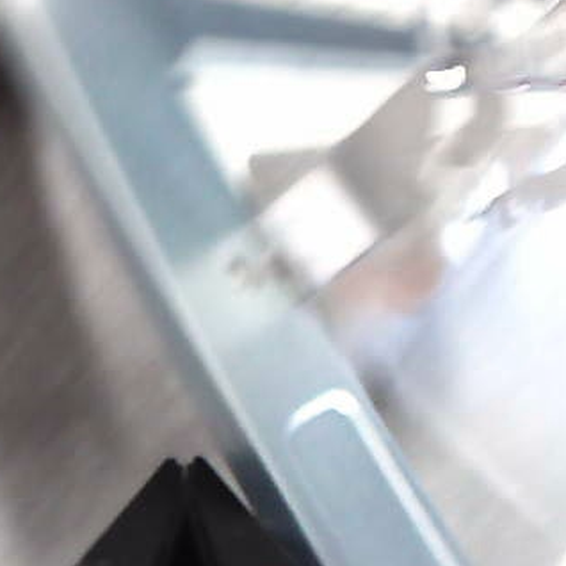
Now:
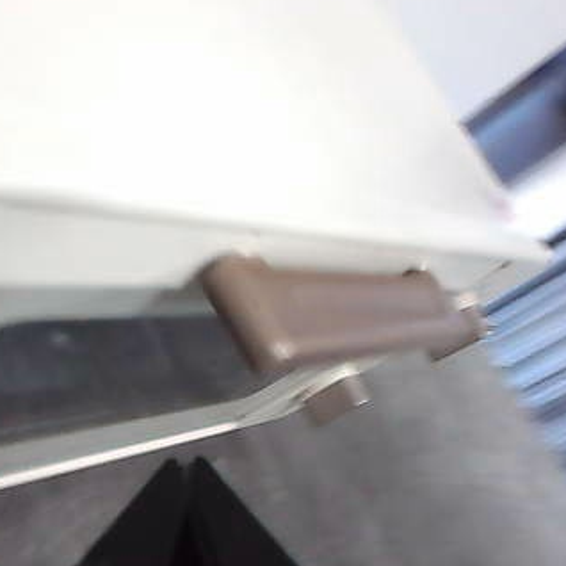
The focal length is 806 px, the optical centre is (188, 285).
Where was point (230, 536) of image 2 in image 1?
on the gripper
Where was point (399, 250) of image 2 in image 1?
out of view
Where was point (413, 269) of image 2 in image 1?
out of view
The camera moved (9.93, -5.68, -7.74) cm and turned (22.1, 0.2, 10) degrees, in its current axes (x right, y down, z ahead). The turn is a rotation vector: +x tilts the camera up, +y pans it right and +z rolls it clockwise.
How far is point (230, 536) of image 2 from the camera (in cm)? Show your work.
Same point in image 1: it moves with the camera, so can't triangulate
Depth by eye ≈ 9.2 cm
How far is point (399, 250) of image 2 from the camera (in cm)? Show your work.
Same point in image 1: out of view, so can't triangulate
Depth by eye ≈ 24.3 cm
